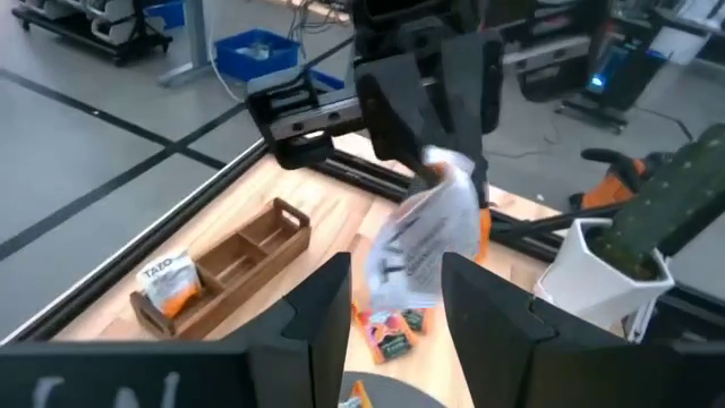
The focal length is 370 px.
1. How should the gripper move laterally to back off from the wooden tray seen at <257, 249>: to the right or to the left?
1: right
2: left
1
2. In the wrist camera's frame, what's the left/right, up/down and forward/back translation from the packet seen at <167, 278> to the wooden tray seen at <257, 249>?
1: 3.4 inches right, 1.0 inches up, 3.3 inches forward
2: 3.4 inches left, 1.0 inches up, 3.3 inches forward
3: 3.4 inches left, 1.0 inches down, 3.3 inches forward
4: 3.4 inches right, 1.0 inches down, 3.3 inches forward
1
